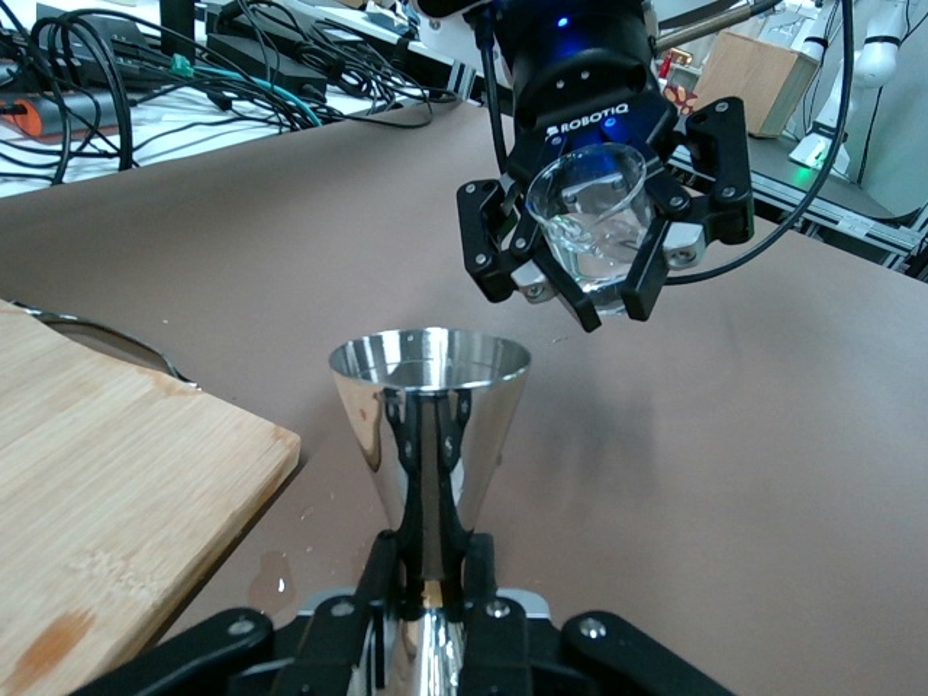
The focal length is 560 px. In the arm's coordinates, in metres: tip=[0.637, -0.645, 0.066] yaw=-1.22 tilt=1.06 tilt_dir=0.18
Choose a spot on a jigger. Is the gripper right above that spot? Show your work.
Jigger: at (429, 395)
Going straight down, the gripper lands at: (433, 566)
Gap right in the image ≈ -0.017 m
Gap up in the image ≈ -0.006 m (measured in the arm's xy plane; from this camera angle, the point appears above the landing spot)
Image right, in the arm's axes = (cos(yaw), sin(yaw)) = (cos(-1.22), sin(-1.22)) = (0.344, -0.939)
Image up, in the arm's axes = (-sin(yaw), cos(yaw)) = (0.939, 0.344)
Move = gap right · image right + gap up · image up = -0.017 · (0.344, -0.939) + (-0.006) · (0.939, 0.344) = (-0.011, 0.014) m
New position = tip + move = (0.637, -0.645) + (-0.011, 0.014) = (0.626, -0.631) m
Distance to move = √((-0.011)² + 0.014²) = 0.018 m
Lined up (within 0.02 m)? 0.018 < 0.02, so yes
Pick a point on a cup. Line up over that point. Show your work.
Cup: at (587, 202)
Going straight down, the gripper lands at: (433, 566)
Gap right in the image ≈ 0.047 m
Gap up in the image ≈ 0.150 m
Image right, in the arm's axes = (cos(yaw), sin(yaw)) = (cos(-1.22), sin(-1.22)) = (0.344, -0.939)
Image up, in the arm's axes = (-sin(yaw), cos(yaw)) = (0.939, 0.344)
Move = gap right · image right + gap up · image up = 0.047 · (0.344, -0.939) + 0.150 · (0.939, 0.344) = (0.157, 0.007) m
New position = tip + move = (0.637, -0.645) + (0.157, 0.007) = (0.794, -0.638) m
Distance to move = √(0.157² + 0.007²) = 0.157 m
Lined up already (within 0.02 m)? 0.157 ≥ 0.02, so no
